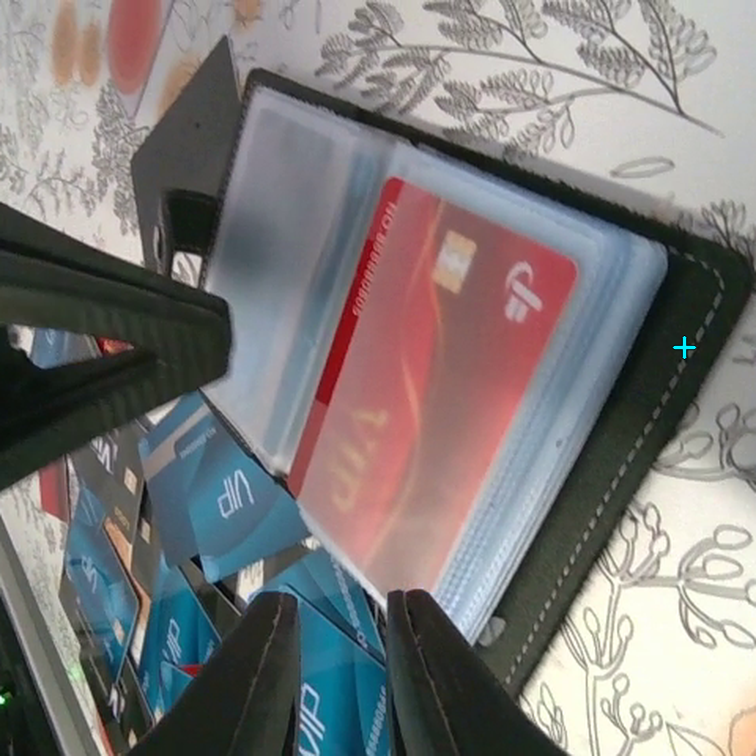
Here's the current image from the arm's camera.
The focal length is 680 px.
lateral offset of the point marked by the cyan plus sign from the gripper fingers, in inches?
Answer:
Approximately 2.1 in to the right.
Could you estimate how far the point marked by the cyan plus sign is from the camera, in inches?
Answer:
It's 4.3 in away.
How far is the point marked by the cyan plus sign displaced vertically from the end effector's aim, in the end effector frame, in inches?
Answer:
The point marked by the cyan plus sign is 1.2 in up.
